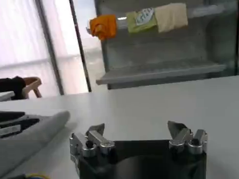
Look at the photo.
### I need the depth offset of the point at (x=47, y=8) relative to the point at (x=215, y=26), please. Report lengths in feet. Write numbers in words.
two feet

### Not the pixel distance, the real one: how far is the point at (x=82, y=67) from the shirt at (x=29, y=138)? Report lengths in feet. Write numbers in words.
five feet

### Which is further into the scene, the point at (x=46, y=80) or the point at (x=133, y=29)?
the point at (x=46, y=80)

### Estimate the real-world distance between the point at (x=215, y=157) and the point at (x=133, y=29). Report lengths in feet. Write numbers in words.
three feet

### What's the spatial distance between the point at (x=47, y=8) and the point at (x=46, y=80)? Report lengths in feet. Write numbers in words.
three feet

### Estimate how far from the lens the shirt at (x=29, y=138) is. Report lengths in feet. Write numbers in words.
one foot

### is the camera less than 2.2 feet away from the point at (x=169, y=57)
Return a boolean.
false

